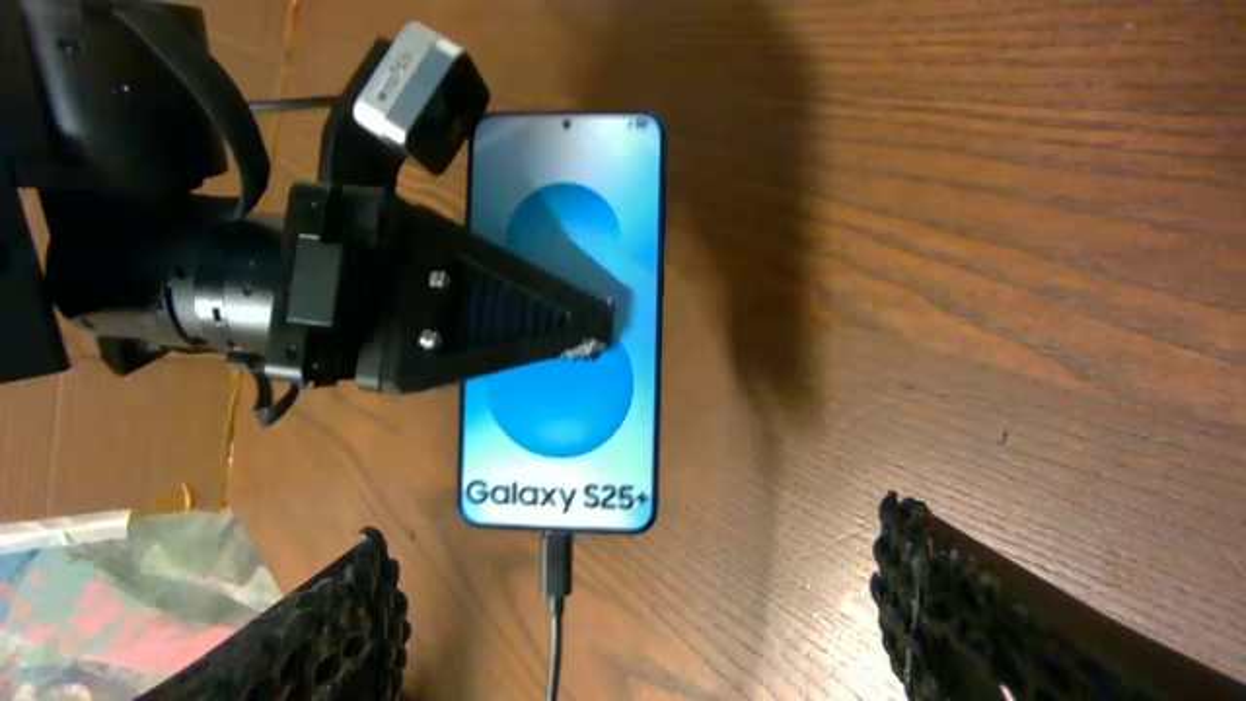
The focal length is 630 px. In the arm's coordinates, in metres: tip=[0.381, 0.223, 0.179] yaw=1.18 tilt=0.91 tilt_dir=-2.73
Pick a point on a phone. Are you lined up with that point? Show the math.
Phone: at (569, 168)
Spot straight below the gripper: (965, 501)
Offset right in the image ≈ -0.096 m
Offset up in the image ≈ 0.120 m
Image right, in the arm's axes = (cos(yaw), sin(yaw)) = (cos(1.18), sin(1.18)) = (0.381, 0.925)
Image up, in the arm's axes = (-sin(yaw), cos(yaw)) = (-0.925, 0.381)
Move = offset right * image right + offset up * image up = -0.096 * (0.381, 0.925) + 0.120 * (-0.925, 0.381) = (-0.148, -0.043) m
New position = tip + move = (0.381, 0.223) + (-0.148, -0.043) = (0.233, 0.180) m
Length of the move = sqrt((-0.148)^2 + (-0.043)^2) = 0.154 m
Lined up (within 0.02 m)? 0.154 >= 0.02, so no
